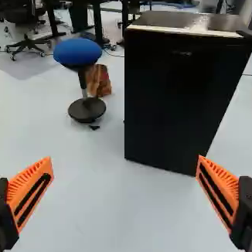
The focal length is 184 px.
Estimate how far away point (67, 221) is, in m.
0.900
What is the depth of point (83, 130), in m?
1.408
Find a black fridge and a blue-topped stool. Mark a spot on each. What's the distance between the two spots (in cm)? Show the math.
Black fridge: at (176, 94), depth ≈ 79.3 cm
Blue-topped stool: at (78, 53), depth ≈ 109.9 cm
Difference across the image ≈ 57.6 cm
Depth difference = 109.9 - 79.3 = 30.6 cm
Total distance = √(difference across the image² + depth difference²) = √(57.6² + 30.6²) = 65.2 cm
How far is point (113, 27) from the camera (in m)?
3.646
